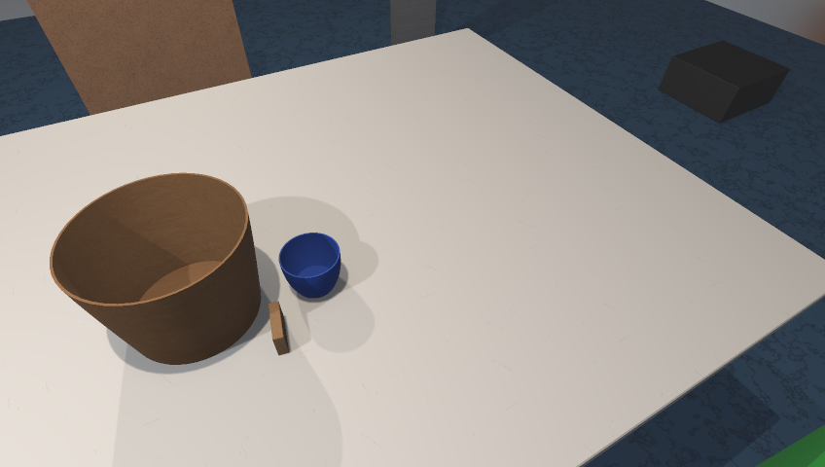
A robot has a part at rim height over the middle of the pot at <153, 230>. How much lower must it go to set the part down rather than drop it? approx. 17 centimetres
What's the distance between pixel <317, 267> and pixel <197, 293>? approx. 25 centimetres
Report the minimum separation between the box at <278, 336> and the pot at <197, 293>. approx. 2 centimetres
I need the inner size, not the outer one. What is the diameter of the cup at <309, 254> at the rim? approx. 9 centimetres
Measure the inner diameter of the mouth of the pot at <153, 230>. approx. 23 centimetres
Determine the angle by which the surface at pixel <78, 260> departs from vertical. approx. 6°
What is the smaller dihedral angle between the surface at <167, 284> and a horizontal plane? approx. 0°
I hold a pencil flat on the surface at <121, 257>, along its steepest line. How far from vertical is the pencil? approx. 7°
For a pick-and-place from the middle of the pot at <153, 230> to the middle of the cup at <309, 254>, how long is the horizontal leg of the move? approx. 19 centimetres
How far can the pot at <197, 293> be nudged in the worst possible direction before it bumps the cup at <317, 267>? approx. 3 centimetres
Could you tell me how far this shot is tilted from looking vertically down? approx. 44°
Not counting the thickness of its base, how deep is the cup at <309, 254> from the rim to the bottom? approx. 7 centimetres
